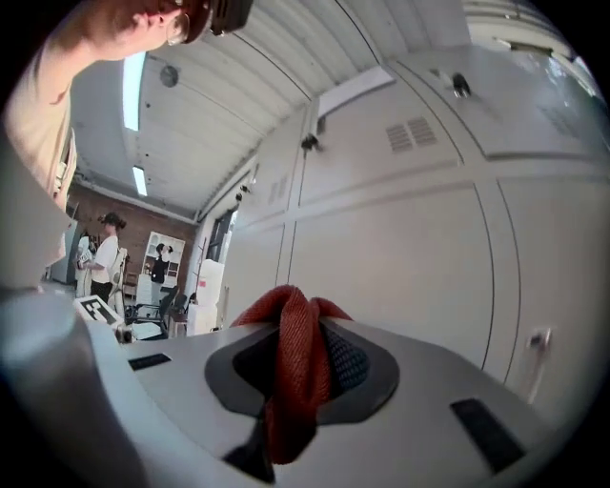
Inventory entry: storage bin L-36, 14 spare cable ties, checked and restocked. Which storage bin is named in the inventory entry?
Bin L-36.
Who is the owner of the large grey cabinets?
The photo does not show who owns the cabinets.
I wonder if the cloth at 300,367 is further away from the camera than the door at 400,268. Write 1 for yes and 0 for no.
0
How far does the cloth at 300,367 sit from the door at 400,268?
13.2 cm
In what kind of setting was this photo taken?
An indoor workspace or laboratory.
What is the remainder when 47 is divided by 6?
The remainder is 5, since 6 times 7 is 42.
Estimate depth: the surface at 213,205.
301.2 cm
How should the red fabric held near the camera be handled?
It should be gripped gently and lifted without pulling, so that the weave is not snagged.
